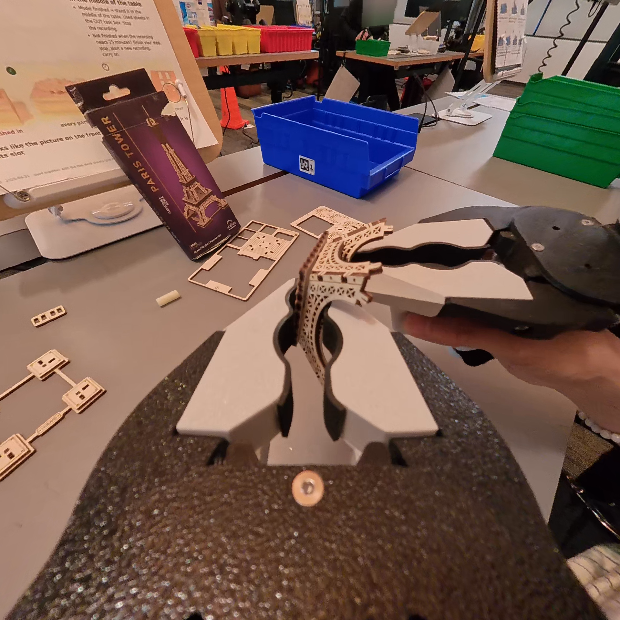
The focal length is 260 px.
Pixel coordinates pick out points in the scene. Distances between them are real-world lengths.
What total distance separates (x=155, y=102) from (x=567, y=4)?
7.798 m

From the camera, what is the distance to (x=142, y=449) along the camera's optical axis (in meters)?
0.060

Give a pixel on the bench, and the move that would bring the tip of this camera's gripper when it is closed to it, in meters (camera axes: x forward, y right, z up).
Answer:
(134, 335), offset (0.132, -0.193, -0.043)

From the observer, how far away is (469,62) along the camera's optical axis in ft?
11.752

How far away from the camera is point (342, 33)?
9.208 feet

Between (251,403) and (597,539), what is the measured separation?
0.355 m

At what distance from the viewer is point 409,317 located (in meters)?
0.160

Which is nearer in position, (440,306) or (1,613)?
(440,306)

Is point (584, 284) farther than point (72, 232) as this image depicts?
No

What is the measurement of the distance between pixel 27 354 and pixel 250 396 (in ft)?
1.092

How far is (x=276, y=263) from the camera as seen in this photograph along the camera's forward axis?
14.71 inches

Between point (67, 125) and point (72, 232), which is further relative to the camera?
point (72, 232)

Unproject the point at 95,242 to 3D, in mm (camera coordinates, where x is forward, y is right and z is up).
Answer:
(383, -315, 99)

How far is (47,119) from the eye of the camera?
10.91 inches

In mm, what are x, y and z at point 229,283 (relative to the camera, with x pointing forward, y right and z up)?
(346, -107, 35)

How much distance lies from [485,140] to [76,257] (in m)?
1.089

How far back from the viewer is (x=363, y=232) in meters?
0.135

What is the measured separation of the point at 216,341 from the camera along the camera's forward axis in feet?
0.301

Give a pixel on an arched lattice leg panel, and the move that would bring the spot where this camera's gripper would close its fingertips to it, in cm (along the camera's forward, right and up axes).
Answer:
(314,335), offset (-3.2, 0.2, -2.6)
